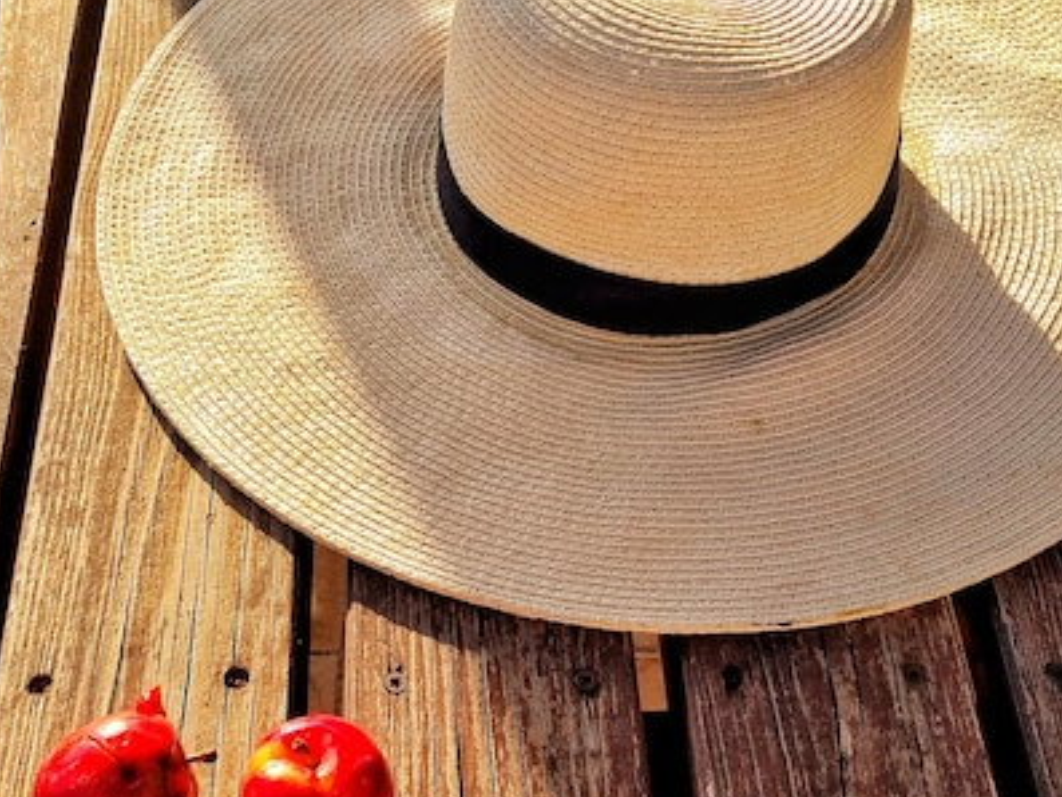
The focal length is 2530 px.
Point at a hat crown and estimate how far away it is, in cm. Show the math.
Position in the image: (678, 68)
Edges: (448, 78), (902, 57)
Size in the image = sqrt((902 - 448)^2 + (78 - 57)^2) = 454 px
Real size ≈ 16.9 cm
Distance = focal length * real size / size in the image = 2530 * 16.9 / 454 = 94.2 cm
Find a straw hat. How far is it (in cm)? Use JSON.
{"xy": [662, 247], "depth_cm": 94.9}
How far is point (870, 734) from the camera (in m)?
0.927
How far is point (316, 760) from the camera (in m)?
0.852
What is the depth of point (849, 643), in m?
0.948
